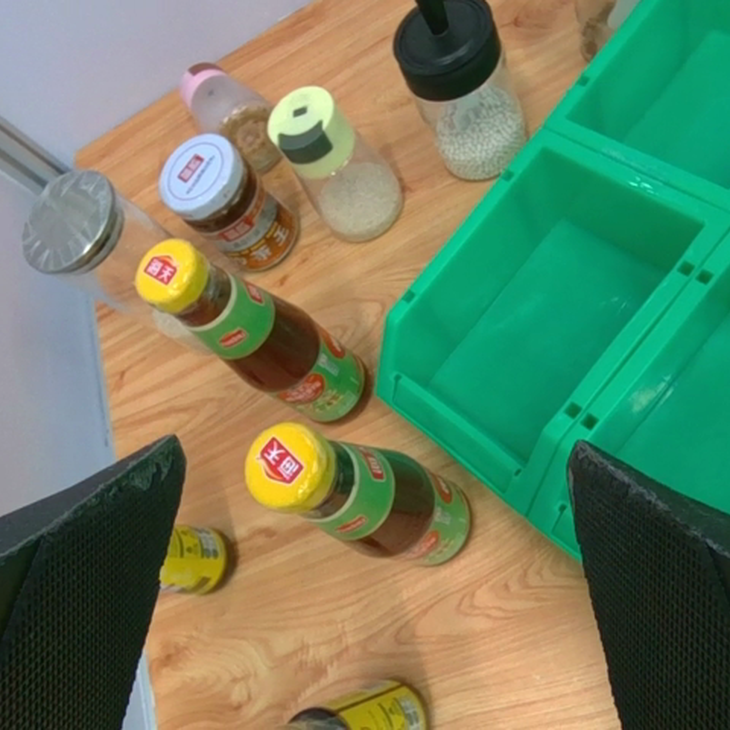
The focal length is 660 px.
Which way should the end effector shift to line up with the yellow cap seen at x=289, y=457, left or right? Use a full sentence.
The side of the gripper that the yellow cap seen at x=289, y=457 is on is the left.
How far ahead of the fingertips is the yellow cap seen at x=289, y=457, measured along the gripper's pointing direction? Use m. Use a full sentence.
In the gripper's forward direction, the gap from the tips to the yellow cap seen at x=289, y=457 measures 0.047 metres.
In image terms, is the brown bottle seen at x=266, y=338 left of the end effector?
yes
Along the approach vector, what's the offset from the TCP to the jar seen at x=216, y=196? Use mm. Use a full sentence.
Ignoring sideways offset, the jar seen at x=216, y=196 is ahead of the fingertips along the tool axis by 284 millimetres.
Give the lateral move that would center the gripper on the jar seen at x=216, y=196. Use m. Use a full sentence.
The lateral move that lines the hand up with the jar seen at x=216, y=196 is 0.109 metres left.
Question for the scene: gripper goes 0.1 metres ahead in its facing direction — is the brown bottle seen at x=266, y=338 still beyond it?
yes
